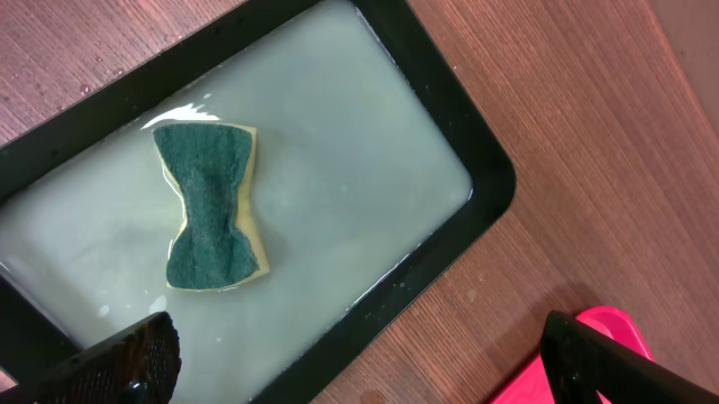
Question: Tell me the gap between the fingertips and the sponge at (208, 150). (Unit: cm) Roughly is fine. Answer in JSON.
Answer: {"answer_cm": 14}

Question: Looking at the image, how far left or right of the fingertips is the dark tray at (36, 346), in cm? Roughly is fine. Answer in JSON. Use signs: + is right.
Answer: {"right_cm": -16}

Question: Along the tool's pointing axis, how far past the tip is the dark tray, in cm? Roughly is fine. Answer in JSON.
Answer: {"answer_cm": 6}

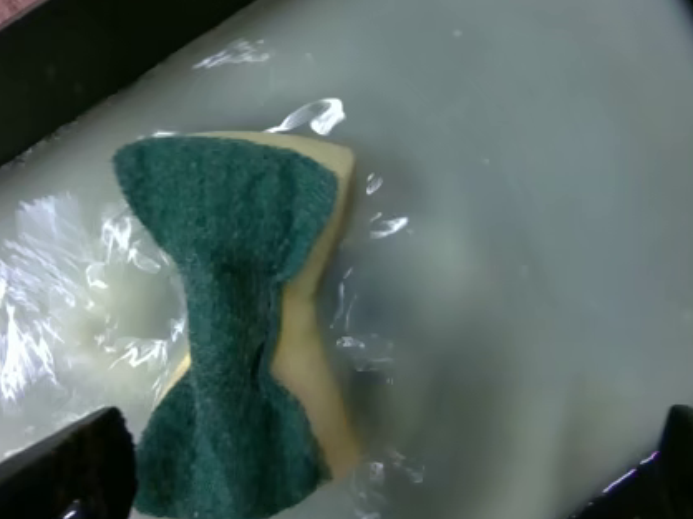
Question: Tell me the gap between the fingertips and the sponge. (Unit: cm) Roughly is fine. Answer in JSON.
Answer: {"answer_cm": 6}

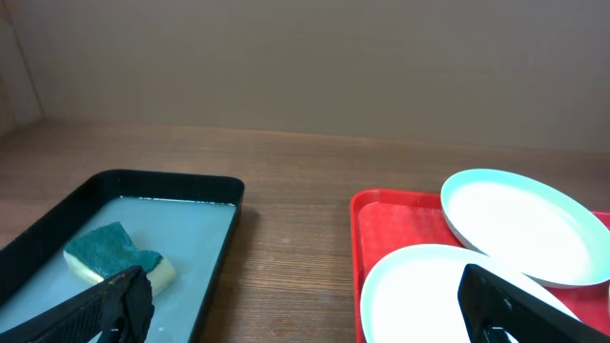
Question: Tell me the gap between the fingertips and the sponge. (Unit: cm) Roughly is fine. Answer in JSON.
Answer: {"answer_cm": 26}

